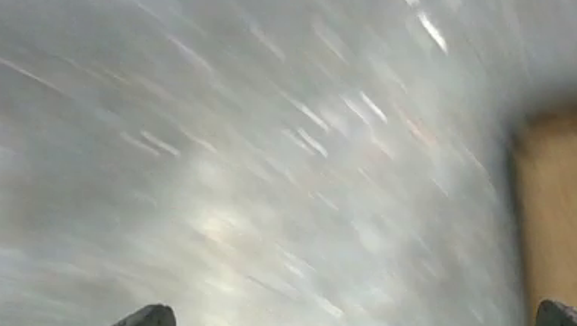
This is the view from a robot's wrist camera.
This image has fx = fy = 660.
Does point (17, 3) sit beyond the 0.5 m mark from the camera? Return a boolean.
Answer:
false
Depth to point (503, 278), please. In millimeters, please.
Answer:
about 324 mm
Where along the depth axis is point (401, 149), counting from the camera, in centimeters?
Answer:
about 28.8 cm
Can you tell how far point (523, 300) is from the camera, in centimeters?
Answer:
about 33.1 cm
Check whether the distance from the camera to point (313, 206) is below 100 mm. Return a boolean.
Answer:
false
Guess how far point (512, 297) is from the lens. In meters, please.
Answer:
about 0.328 m
